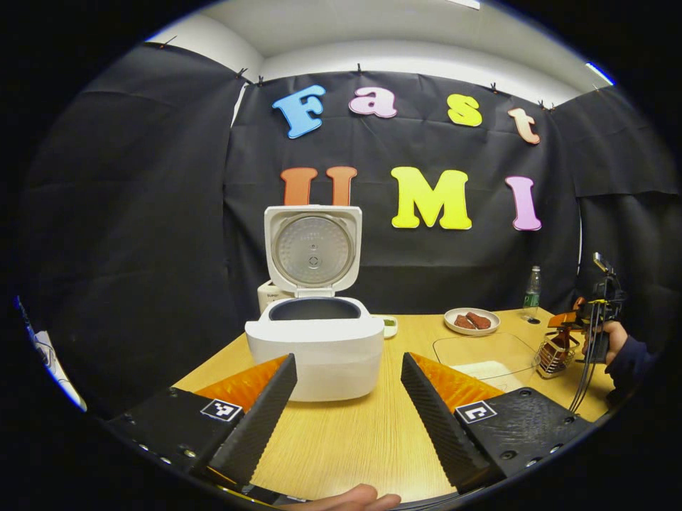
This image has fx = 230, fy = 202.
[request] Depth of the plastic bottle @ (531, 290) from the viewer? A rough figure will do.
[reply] Roughly 0.54 m.
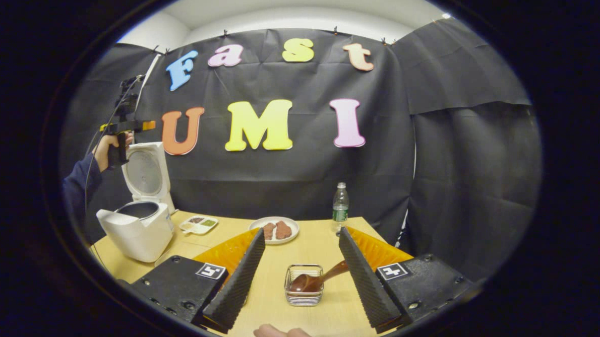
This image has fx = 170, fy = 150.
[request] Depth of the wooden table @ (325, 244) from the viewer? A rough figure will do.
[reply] Roughly 0.52 m.
